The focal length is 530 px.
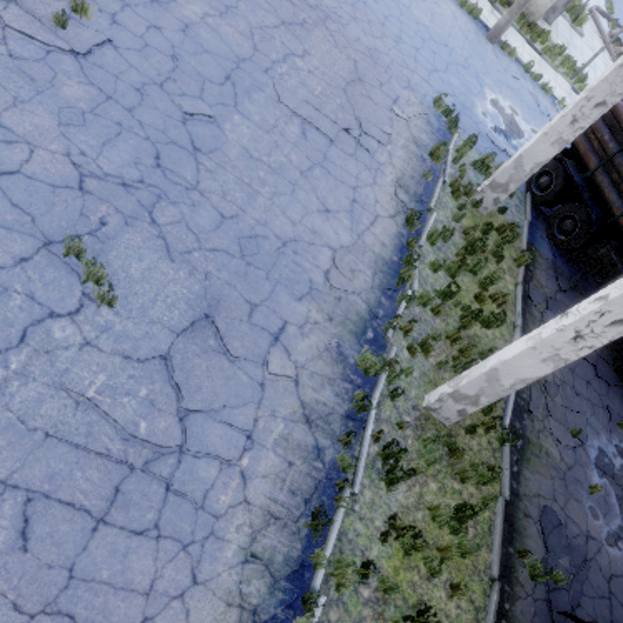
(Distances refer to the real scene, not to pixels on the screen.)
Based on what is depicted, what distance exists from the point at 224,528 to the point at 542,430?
740 centimetres

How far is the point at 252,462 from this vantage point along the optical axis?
6871mm

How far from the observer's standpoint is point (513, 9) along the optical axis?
2079cm

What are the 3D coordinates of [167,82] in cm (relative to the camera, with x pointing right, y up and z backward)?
(-247, 388, -1002)

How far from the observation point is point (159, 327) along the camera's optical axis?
7199mm

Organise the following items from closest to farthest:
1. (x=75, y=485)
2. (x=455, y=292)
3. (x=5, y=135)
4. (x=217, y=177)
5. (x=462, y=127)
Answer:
(x=75, y=485) → (x=5, y=135) → (x=217, y=177) → (x=455, y=292) → (x=462, y=127)

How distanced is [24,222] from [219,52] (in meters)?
6.08

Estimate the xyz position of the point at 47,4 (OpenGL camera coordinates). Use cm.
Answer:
(-416, 478, -943)

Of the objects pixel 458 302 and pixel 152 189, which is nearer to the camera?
pixel 152 189

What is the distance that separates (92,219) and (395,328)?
5117mm

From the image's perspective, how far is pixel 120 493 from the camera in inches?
230

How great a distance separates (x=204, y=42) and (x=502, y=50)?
15182 mm

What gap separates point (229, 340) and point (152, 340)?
1086 millimetres

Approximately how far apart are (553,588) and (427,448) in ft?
10.8

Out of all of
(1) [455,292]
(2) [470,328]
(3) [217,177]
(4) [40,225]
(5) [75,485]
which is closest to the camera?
(5) [75,485]

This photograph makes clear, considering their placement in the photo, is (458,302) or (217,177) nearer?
(217,177)

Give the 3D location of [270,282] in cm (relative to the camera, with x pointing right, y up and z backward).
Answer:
(-64, 41, -879)

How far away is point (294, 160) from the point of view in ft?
35.6

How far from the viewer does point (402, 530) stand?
743 centimetres

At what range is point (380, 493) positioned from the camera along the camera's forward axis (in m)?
7.67

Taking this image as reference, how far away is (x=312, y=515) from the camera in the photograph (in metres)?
6.84

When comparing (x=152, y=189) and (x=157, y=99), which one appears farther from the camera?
(x=157, y=99)

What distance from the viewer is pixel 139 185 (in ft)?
27.6
